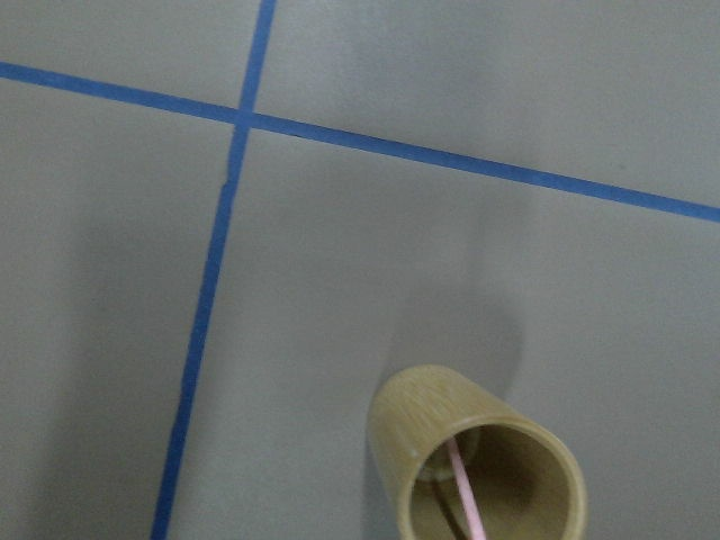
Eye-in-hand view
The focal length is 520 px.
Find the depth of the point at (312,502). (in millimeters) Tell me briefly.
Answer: Roughly 345 millimeters from the viewpoint.
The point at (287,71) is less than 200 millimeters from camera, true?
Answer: no
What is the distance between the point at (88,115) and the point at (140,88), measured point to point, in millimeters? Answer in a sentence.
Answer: It comes to 37 millimeters.
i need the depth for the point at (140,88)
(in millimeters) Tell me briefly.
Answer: Approximately 338 millimeters.
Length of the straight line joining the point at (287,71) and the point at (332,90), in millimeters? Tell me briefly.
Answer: 32 millimeters or so.
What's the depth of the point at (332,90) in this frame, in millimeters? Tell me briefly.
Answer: 350 millimeters.
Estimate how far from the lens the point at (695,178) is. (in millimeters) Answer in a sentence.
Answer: The depth is 372 millimeters.
